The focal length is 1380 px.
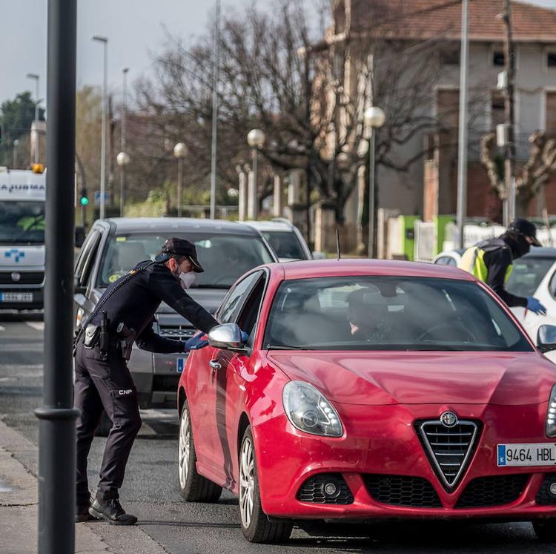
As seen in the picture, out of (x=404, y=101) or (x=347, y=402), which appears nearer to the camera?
(x=347, y=402)

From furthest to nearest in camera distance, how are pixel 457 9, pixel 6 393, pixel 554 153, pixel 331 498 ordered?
pixel 457 9 → pixel 554 153 → pixel 6 393 → pixel 331 498

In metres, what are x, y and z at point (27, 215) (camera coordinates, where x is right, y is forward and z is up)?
(-4.48, 24.75, 1.10)

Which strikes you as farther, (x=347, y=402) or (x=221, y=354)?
(x=221, y=354)

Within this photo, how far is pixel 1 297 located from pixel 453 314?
661 inches

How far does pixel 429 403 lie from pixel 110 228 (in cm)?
662

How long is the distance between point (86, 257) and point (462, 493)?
705 centimetres

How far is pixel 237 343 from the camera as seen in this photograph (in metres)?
7.38

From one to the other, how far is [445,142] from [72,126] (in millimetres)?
57370

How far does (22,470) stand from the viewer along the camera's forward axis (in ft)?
29.9

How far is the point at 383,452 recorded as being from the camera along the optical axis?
6.43 metres

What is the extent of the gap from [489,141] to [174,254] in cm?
4446

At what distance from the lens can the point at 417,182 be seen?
66312 millimetres

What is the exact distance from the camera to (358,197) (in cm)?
6512

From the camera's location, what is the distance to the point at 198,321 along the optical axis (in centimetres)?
776

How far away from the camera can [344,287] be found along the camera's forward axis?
26.0 feet

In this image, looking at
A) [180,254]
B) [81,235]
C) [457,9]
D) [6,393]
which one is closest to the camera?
[180,254]

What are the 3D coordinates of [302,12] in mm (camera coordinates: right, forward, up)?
(997, 55500, 10621)

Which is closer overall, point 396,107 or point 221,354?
point 221,354

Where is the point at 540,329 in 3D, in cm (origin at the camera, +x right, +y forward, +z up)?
(150, 791, -30)

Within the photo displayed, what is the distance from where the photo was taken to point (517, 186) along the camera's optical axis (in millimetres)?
50000

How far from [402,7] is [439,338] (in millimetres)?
51304

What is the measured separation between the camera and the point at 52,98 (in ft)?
15.7
